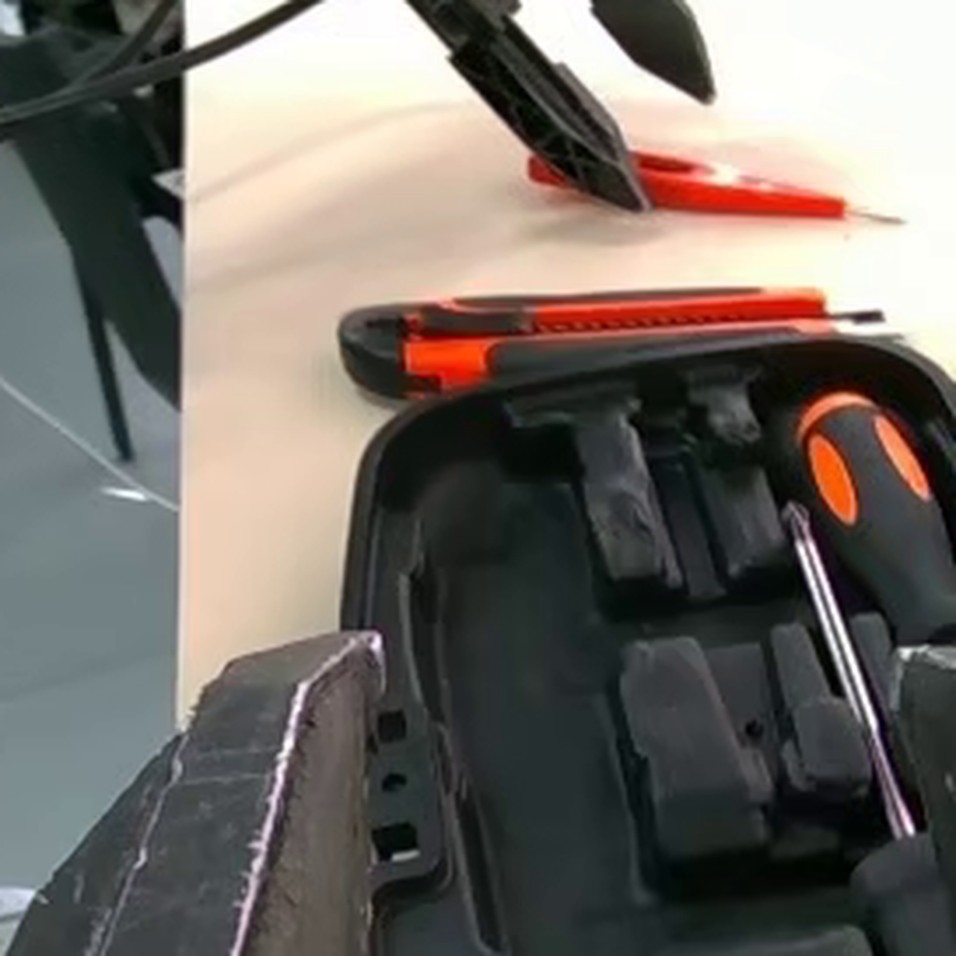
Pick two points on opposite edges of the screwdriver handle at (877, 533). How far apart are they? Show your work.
Physical size ≈ 2.4 cm
Edges: (835, 552), (937, 506)
Size in pixels = √((937 - 835)² + (552 - 506)²) = 112 px
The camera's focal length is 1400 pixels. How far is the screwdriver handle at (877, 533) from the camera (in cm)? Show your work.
Distance from the camera = focal length × physical size / size in pixels = 1400 × 2.4 / 112 = 30.0 cm
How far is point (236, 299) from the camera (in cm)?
43.8
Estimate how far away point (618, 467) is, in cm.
31.8
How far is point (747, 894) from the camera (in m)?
0.250
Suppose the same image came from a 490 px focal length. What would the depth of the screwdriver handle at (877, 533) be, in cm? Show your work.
Distance from the camera = focal length × physical size / size in pixels = 490 × 2.4 / 112 = 10.5 cm
